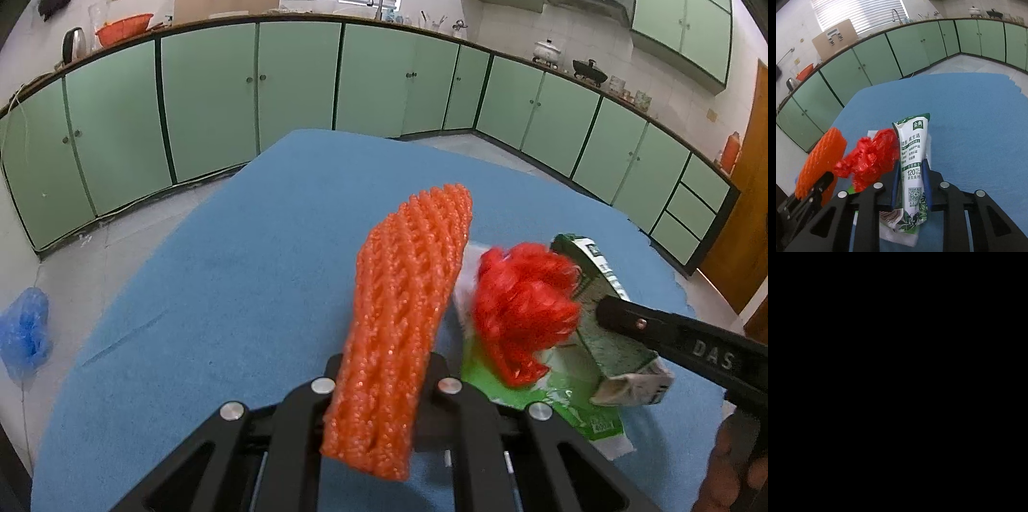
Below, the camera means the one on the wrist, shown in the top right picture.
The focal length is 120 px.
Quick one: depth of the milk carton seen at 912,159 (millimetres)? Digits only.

109

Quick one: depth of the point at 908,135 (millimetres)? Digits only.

129

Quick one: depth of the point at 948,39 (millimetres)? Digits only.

1562

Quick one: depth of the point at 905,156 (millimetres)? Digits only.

115

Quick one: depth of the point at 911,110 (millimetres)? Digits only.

249

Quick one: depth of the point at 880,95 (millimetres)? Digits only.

354

